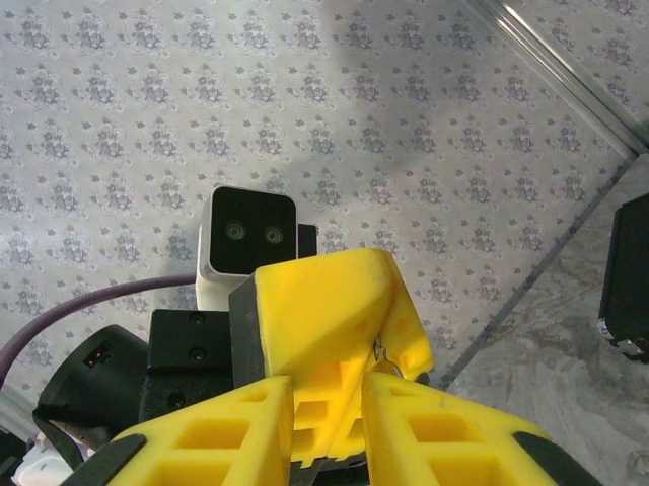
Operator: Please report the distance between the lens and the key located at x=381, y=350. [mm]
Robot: 102 mm
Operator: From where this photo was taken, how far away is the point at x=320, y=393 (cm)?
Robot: 10.1 cm
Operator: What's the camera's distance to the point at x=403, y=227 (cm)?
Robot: 68.2 cm
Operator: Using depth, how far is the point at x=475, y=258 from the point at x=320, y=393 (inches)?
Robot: 25.5 in
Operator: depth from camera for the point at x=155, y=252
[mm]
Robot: 658 mm
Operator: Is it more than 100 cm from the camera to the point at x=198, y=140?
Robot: no
